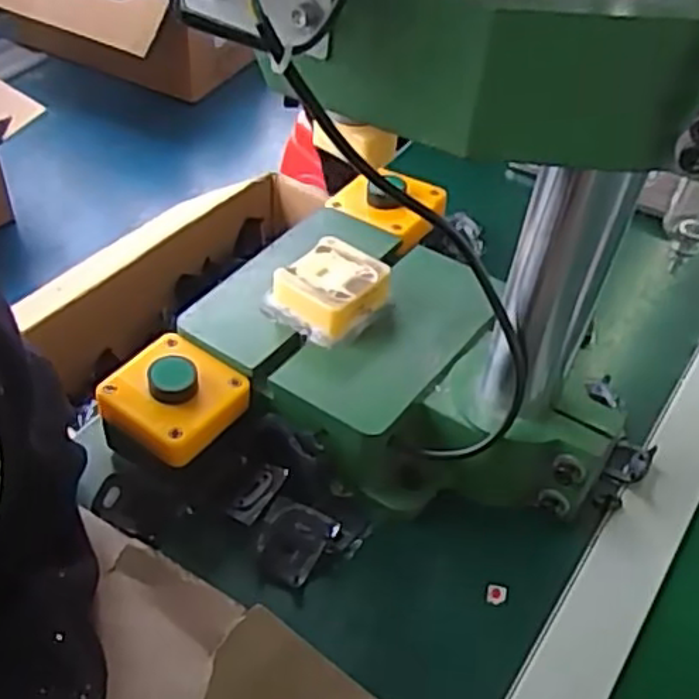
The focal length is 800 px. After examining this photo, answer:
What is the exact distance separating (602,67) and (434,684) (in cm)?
28.9

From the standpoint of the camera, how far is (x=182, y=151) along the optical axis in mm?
2140

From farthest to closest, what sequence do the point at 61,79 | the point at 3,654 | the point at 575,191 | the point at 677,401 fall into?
the point at 61,79 → the point at 677,401 → the point at 575,191 → the point at 3,654

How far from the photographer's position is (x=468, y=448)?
1.456ft

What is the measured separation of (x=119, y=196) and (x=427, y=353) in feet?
5.733

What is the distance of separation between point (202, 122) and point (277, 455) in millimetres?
1915

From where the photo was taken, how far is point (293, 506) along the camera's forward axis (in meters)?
0.451

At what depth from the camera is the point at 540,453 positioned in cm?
44.7

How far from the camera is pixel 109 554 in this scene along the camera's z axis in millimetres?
424

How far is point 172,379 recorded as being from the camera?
0.453 metres

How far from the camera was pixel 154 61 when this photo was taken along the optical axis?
2.170 m

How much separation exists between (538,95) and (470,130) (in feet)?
0.090

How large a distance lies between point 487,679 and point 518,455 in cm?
12.2

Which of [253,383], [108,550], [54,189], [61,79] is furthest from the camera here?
[61,79]

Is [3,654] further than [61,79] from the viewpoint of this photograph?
No

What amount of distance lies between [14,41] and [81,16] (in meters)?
0.515

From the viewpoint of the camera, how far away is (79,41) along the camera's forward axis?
213.2 cm

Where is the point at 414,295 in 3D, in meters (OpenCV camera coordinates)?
(0.040, -0.033, 0.524)

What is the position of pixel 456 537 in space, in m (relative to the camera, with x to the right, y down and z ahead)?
(0.062, 0.109, 0.461)

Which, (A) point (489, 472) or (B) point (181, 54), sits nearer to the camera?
(A) point (489, 472)

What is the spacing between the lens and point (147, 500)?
45.6 centimetres

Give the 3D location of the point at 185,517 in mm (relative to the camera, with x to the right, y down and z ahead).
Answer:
(-95, 98, 452)
